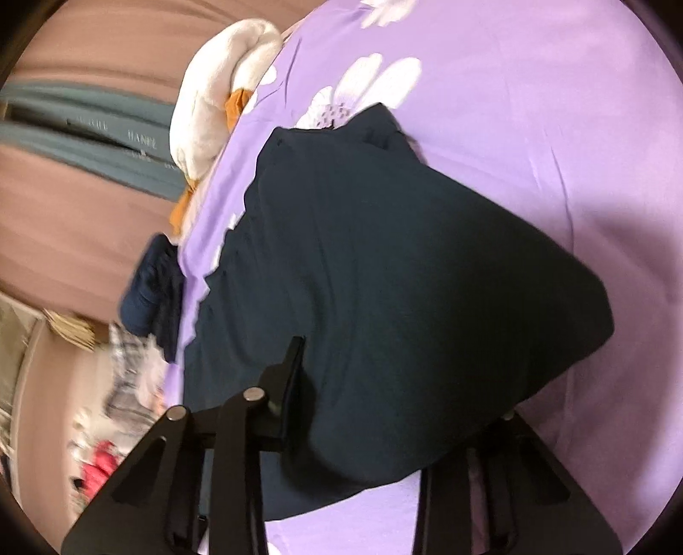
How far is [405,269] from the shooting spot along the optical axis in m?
0.097

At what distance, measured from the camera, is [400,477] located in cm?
6.2

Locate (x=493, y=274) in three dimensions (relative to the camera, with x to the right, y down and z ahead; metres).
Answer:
(0.049, -0.001, 0.075)

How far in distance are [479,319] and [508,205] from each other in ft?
0.161

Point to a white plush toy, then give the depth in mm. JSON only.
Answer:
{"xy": [212, 106], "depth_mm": 465}

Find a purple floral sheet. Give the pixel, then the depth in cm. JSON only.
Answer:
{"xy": [533, 106], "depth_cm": 7.6}

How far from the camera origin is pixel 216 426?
0.216 feet

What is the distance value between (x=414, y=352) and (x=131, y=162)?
4.523ft

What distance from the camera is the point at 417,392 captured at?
70 mm

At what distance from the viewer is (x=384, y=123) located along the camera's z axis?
14.5cm

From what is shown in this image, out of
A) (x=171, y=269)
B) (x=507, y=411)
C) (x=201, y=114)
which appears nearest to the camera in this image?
(x=507, y=411)

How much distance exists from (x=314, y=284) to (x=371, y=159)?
77 mm

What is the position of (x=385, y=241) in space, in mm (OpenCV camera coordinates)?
(18, -15, 110)

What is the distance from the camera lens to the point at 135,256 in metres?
1.140

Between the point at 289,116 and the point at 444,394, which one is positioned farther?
the point at 289,116

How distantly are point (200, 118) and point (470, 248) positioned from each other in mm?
664

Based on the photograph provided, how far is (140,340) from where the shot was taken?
1113 millimetres

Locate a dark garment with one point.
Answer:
(405, 298)

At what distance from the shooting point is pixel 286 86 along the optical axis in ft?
1.308

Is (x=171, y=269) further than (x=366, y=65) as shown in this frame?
Yes
